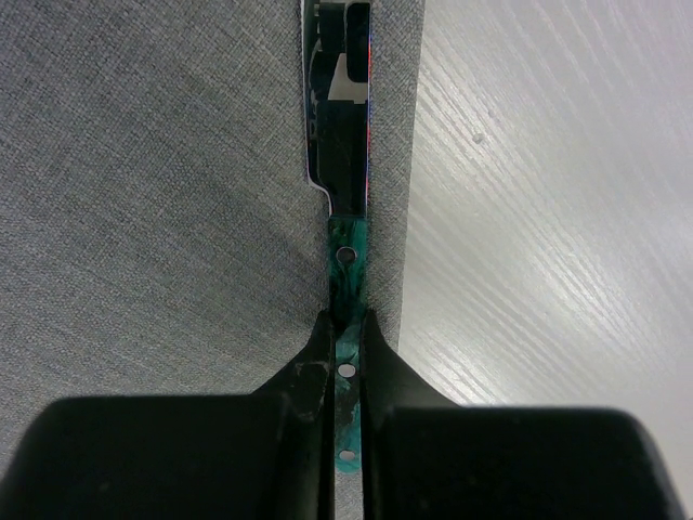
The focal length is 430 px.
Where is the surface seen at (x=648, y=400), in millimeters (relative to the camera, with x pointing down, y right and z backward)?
(69, 147, -209)

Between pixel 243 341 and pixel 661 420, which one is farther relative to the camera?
pixel 661 420

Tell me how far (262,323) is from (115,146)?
0.07 m

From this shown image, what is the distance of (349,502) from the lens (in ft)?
0.35

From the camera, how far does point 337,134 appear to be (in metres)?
0.12

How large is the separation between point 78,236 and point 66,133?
0.096 ft

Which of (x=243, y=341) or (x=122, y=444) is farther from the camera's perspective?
(x=243, y=341)

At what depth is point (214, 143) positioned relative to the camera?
0.378 feet

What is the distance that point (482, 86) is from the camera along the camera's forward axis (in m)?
0.12

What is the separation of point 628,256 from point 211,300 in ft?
0.51

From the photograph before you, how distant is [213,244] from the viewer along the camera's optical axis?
12.9 centimetres

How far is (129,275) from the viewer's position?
0.13 meters

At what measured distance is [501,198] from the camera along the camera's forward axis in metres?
0.14

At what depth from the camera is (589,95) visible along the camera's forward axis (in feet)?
0.42

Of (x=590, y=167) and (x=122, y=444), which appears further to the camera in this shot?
(x=590, y=167)

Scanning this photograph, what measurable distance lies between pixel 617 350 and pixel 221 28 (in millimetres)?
197

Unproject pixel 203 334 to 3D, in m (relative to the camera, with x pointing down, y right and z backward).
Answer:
(0.024, -0.051, -0.143)

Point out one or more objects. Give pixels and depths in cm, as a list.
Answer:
- knife (347,271): 13.4 cm
- folded napkin (162,195): 11.9 cm
